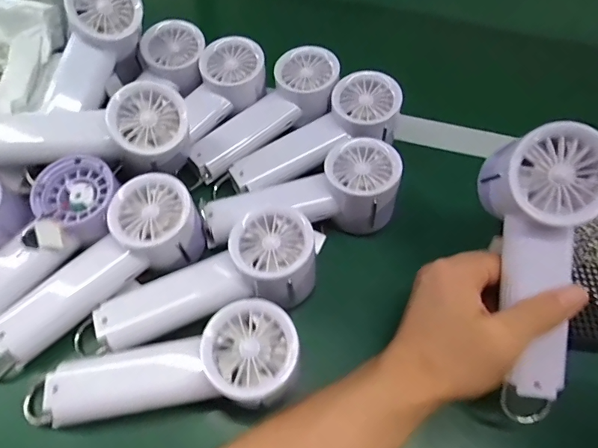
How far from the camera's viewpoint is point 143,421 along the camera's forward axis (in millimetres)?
289

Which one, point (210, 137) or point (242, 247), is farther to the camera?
point (210, 137)

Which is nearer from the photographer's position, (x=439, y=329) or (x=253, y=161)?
(x=439, y=329)

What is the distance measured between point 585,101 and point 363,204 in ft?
1.89

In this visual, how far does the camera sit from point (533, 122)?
0.86m

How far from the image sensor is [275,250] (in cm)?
31.6

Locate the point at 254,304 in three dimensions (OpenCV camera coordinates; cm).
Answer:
(-3.1, 5.4, 28.9)

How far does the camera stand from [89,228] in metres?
0.33

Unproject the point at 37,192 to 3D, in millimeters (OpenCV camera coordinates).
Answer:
(-206, -25, 327)

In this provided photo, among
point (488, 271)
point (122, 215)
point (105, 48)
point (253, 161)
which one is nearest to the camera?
point (488, 271)

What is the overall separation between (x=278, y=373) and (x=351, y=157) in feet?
0.62

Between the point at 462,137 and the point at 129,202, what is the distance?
1.188ft

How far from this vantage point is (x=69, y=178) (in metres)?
0.34

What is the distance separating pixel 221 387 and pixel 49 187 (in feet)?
0.69

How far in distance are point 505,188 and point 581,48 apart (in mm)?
455

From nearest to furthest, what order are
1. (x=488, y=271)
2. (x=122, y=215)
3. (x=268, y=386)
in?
(x=268, y=386) < (x=488, y=271) < (x=122, y=215)

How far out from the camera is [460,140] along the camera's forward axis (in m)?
0.49

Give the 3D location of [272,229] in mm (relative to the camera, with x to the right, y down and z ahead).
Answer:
(-21, 5, 330)

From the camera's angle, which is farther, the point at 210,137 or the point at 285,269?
the point at 210,137

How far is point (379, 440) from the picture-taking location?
0.26 metres

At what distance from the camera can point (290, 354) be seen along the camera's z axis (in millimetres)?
273

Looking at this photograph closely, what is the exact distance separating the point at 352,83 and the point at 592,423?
340 millimetres

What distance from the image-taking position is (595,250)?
391mm
